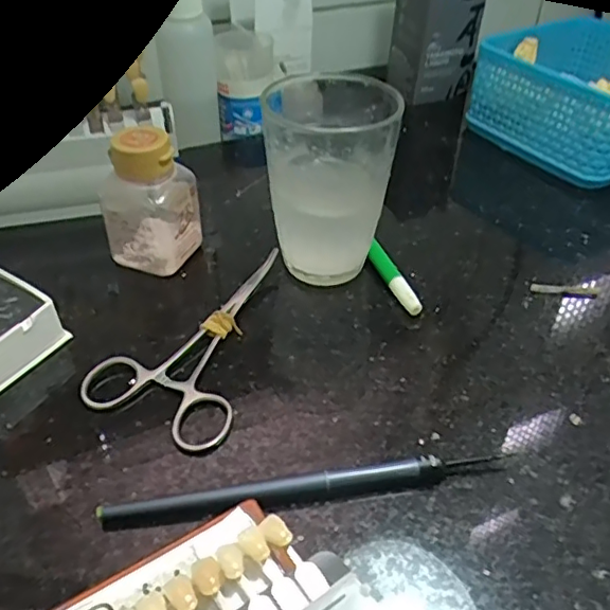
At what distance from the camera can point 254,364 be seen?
281mm

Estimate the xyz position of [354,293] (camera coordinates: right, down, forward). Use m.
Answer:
(0.026, -0.006, 0.321)

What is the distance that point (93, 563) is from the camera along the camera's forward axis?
0.210m

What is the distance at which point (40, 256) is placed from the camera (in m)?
0.339

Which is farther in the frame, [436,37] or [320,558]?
[436,37]

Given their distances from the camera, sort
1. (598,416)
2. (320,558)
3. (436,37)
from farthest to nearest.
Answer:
(436,37) > (598,416) > (320,558)

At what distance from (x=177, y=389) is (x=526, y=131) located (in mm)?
306

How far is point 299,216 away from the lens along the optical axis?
0.981 ft

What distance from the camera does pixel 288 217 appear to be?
0.302m

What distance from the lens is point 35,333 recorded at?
270 millimetres

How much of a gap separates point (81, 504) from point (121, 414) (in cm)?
4.3

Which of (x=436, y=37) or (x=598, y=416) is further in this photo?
(x=436, y=37)

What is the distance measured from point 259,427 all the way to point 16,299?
0.129m

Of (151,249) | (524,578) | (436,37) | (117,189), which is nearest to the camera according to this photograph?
(524,578)

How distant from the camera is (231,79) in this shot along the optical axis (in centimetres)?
46.0

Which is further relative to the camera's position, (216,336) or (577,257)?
(577,257)

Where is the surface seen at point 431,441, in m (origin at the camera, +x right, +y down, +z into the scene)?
(0.053, 0.057, 0.251)

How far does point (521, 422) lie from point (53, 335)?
0.213 m

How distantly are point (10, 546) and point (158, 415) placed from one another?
72mm

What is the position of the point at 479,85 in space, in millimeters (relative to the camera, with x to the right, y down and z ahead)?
(128, -162, 444)

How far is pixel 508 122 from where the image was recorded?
0.431 m

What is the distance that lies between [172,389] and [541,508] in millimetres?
158

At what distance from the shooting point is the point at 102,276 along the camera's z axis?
329 mm
